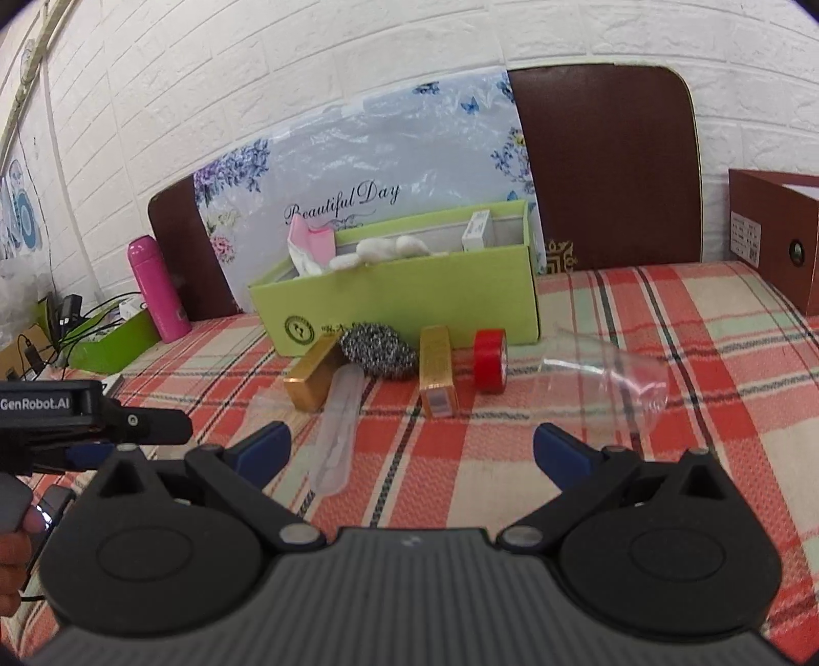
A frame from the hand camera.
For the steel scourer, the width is 0.04 meters.
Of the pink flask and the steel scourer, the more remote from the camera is the pink flask.
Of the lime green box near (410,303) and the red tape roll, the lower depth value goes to the red tape roll.
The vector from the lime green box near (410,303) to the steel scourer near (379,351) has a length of 0.05 meters.
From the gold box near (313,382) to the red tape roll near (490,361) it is 0.15 meters.
